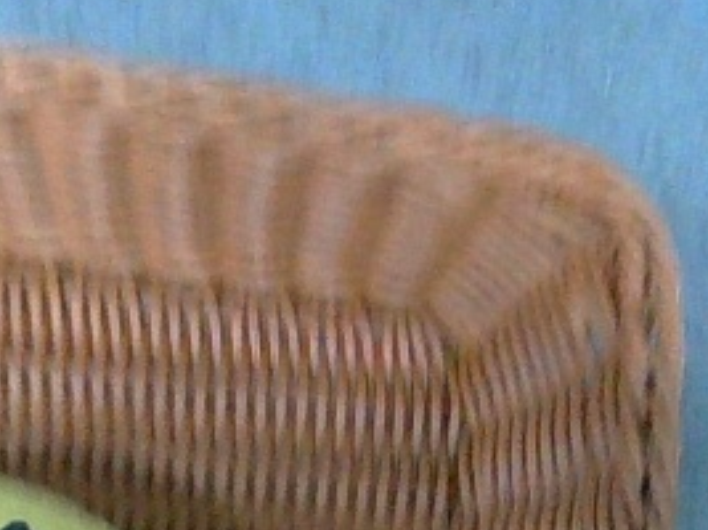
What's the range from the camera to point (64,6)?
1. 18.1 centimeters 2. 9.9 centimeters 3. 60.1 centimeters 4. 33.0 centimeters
4.

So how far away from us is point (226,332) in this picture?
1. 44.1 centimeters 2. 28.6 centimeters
2.

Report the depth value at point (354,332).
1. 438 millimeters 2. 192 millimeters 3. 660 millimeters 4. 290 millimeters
4.

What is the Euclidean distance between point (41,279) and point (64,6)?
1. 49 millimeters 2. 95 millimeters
2.

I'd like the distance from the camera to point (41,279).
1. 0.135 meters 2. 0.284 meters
2.

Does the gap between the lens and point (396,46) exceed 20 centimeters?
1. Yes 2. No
1.

